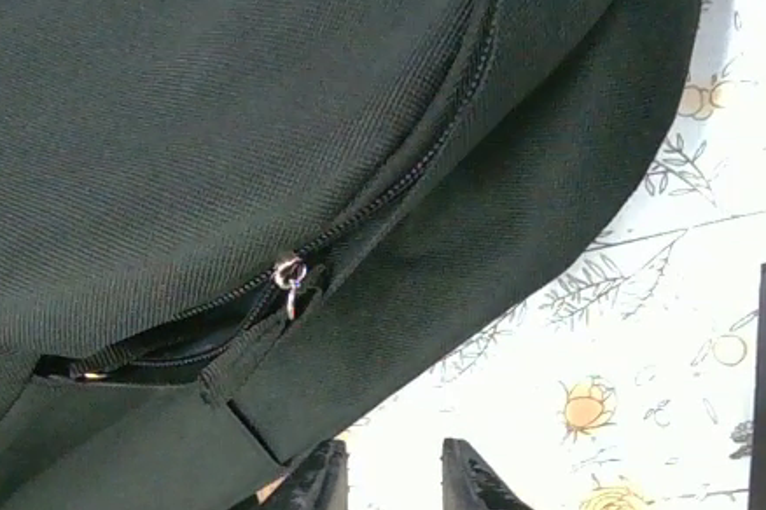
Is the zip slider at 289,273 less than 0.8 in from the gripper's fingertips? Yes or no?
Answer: No
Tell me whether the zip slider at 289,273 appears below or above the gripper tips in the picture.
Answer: Above
